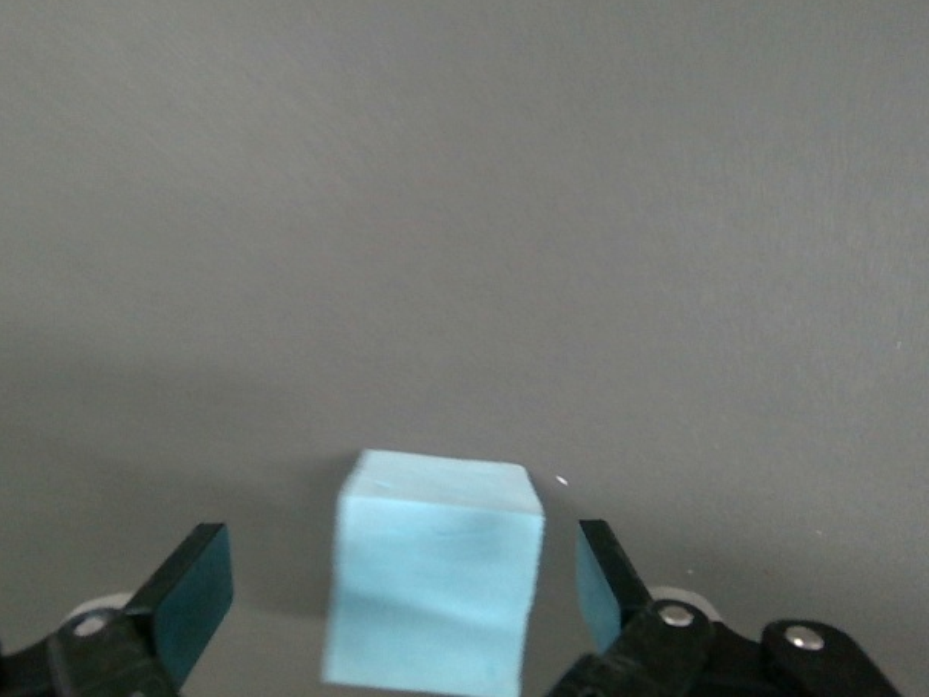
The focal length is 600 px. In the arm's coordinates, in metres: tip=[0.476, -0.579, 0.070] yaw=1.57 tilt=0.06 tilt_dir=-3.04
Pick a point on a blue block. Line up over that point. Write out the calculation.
Blue block: at (434, 575)
Spot straight below the gripper: (410, 534)
Gap right in the picture ~ 0.007 m
Gap up in the picture ~ -0.013 m
Picture right, in the arm's axes = (cos(yaw), sin(yaw)) = (cos(1.57), sin(1.57)) = (0.001, 1.000)
Picture up, in the arm's axes = (-sin(yaw), cos(yaw)) = (-1.000, 0.001)
Move = gap right * picture right + gap up * picture up = 0.007 * (0.001, 1.000) + (-0.013) * (-1.000, 0.001) = (0.013, 0.007) m
Goal = tip + move = (0.476, -0.579) + (0.013, 0.007) = (0.489, -0.572) m
Distance to move = sqrt(0.013**2 + 0.007**2) = 0.015 m
Lined up before moving (within 0.02 m)? 0.015 < 0.02, so yes
